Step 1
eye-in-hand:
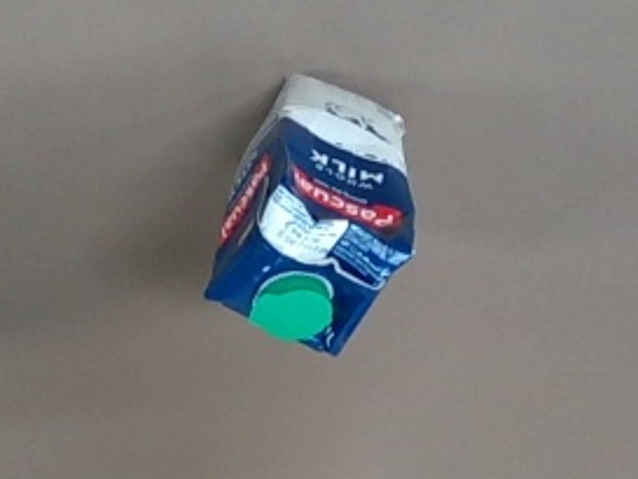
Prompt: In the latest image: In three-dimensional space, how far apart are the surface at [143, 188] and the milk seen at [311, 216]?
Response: Roughly 22.3 cm.

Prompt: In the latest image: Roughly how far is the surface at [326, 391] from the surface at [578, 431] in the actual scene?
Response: Roughly 17.9 cm.

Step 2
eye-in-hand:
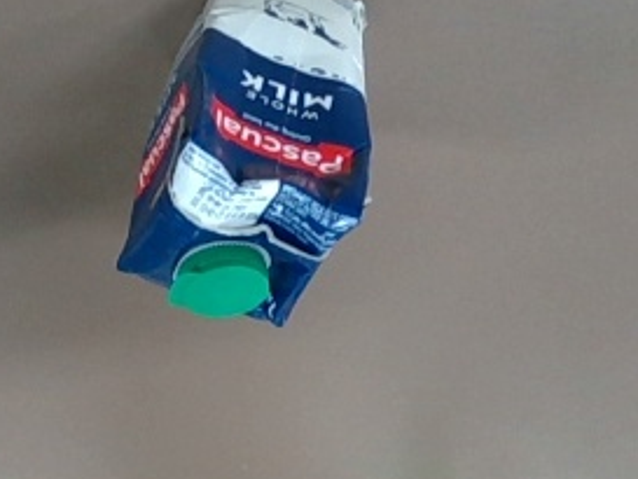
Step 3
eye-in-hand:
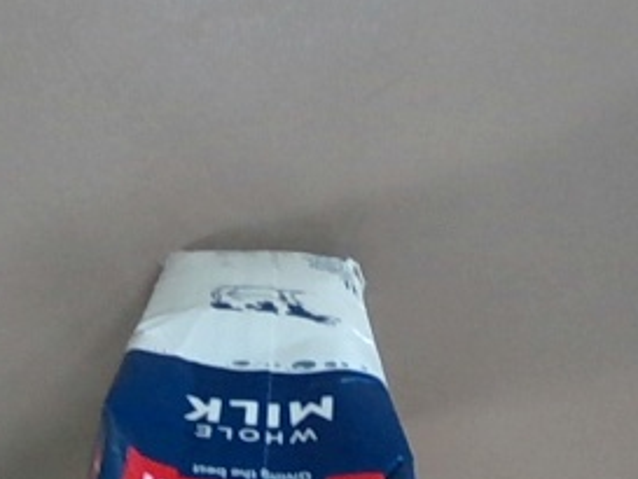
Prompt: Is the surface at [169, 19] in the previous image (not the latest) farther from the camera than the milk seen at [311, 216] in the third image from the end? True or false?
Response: True.

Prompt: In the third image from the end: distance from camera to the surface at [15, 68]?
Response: Roughly 53.3 cm.

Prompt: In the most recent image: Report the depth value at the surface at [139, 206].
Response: Roughly 33.7 cm.

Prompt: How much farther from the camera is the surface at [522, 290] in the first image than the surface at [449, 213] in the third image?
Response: 24.6 cm.

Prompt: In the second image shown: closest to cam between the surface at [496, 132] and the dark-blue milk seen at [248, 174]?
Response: The dark-blue milk seen at [248, 174].

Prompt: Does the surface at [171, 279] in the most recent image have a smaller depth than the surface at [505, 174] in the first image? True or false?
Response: True.

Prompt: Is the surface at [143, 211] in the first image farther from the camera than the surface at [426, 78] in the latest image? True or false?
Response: True.

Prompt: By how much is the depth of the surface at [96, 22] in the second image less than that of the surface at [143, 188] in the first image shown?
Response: 10.1 cm.

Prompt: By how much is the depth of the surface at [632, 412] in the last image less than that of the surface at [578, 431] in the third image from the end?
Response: 26.1 cm.

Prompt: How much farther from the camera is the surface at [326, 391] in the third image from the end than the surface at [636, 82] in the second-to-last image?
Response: 11.5 cm.

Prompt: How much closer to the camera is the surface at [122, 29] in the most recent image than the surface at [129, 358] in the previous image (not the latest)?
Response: 23.4 cm.

